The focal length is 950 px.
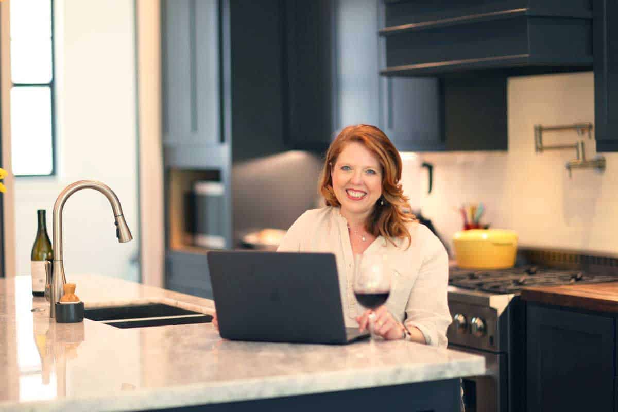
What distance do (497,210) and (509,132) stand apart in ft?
1.26

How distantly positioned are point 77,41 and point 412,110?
2.86 metres

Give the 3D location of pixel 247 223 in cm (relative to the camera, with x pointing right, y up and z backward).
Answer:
(-34, -10, -535)

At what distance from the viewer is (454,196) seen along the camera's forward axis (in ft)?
16.0

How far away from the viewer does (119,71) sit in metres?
6.51

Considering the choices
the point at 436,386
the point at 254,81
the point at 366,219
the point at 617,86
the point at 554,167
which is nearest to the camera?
the point at 436,386

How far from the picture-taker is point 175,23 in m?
5.68

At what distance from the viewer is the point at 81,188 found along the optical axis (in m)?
2.76

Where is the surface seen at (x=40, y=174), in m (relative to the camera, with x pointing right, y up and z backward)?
(-1.83, 0.22, -6.50)

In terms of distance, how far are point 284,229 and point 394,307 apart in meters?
2.81

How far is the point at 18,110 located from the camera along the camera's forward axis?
6.51 metres

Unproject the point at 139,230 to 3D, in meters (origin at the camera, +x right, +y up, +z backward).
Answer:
(-1.07, -0.16, -6.00)

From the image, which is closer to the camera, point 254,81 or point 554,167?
point 554,167

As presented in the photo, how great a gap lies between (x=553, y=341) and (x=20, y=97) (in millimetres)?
4288

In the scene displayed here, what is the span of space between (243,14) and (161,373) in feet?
11.9

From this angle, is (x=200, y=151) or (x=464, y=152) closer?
(x=464, y=152)

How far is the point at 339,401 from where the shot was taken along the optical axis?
6.51 ft

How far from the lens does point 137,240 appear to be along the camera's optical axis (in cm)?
632

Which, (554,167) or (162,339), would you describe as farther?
(554,167)

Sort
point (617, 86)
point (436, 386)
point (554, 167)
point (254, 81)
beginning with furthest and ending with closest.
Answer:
point (254, 81) → point (554, 167) → point (617, 86) → point (436, 386)

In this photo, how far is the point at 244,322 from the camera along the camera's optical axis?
2.23 metres

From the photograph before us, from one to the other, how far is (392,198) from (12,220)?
330cm

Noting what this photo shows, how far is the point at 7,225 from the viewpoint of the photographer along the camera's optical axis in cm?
542
